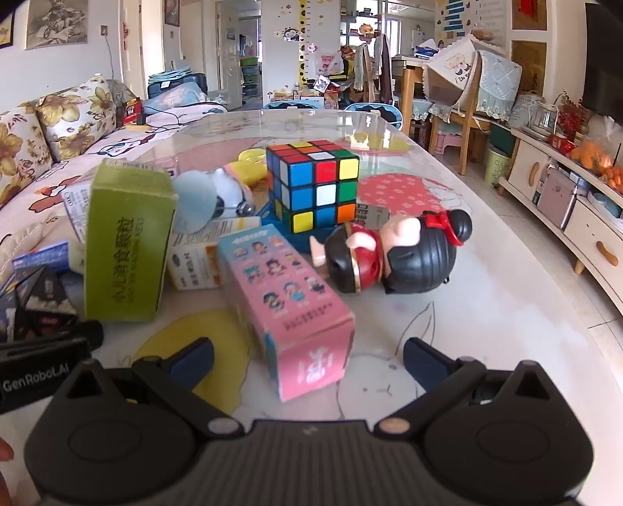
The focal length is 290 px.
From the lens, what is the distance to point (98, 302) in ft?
0.42

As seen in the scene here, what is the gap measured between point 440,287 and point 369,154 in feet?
1.00

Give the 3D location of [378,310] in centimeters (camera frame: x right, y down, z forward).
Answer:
(4.1, 2.2, 16.7)

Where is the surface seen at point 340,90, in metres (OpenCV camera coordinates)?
(0.385, -2.296, 3.102)

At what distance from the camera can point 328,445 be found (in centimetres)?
5.0

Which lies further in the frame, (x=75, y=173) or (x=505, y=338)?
(x=75, y=173)

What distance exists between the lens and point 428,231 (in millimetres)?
141

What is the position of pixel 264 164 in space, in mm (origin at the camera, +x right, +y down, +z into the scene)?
(-49, -118, 297)

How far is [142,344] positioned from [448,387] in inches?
6.09

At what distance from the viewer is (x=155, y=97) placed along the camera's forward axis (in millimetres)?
1331

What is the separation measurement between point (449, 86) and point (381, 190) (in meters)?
1.64

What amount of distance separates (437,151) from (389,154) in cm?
174.3

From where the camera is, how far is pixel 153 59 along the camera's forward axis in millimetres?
1777

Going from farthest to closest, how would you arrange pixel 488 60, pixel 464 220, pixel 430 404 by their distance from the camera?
pixel 488 60 → pixel 464 220 → pixel 430 404

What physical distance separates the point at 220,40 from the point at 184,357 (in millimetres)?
4105

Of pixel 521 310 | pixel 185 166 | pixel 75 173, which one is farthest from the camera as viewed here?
pixel 75 173

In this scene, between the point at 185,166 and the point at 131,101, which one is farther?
the point at 131,101

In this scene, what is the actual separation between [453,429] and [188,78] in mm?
1947

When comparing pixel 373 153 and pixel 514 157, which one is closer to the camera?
pixel 373 153

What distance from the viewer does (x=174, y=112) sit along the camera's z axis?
1.24m

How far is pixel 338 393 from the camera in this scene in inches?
4.89

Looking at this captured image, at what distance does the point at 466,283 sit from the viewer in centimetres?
18.6

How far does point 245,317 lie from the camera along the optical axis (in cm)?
12.7
